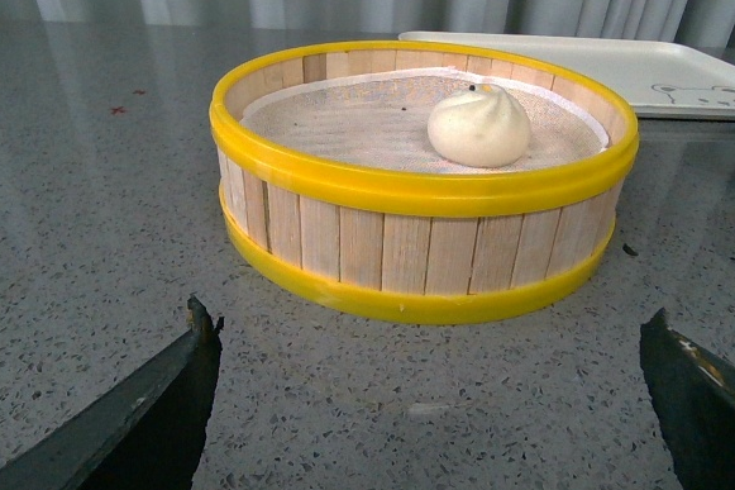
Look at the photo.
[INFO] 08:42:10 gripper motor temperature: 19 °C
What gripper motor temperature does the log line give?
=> The log line gives a gripper motor temperature of 19 °C.
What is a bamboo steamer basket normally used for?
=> It is normally used for cooking food with steam.
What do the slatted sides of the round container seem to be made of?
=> Light wood or bamboo
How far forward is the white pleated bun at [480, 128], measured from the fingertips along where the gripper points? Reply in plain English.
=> Around 18.2 cm to go.
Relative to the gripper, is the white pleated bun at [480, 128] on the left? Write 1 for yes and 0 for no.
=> 0
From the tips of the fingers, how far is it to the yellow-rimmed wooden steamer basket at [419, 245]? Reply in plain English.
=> Looks like 8.9 cm.
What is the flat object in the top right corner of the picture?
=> It is a white tray or board with a simple line drawing on it.
